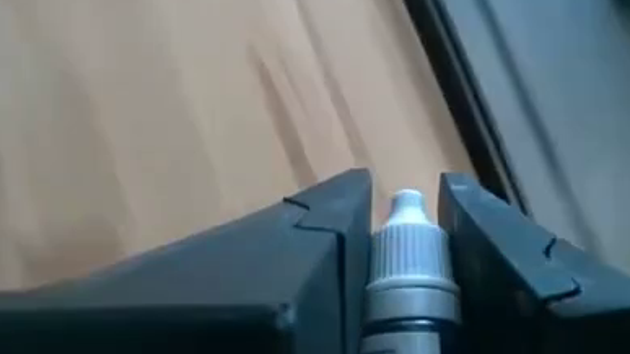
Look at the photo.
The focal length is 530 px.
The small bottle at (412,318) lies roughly 3.3 centimeters from the fingertips.
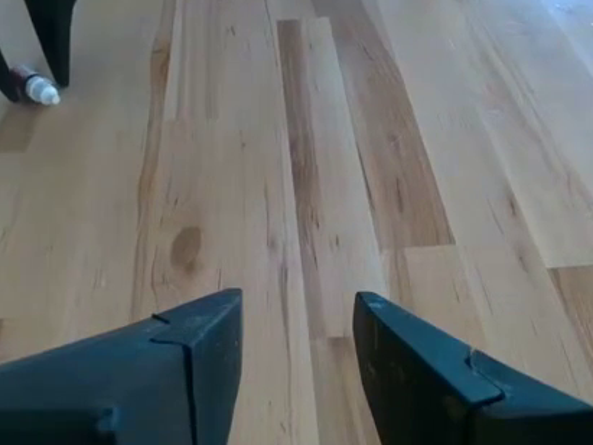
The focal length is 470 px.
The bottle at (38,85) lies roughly 31.9 centimeters from the fingertips.
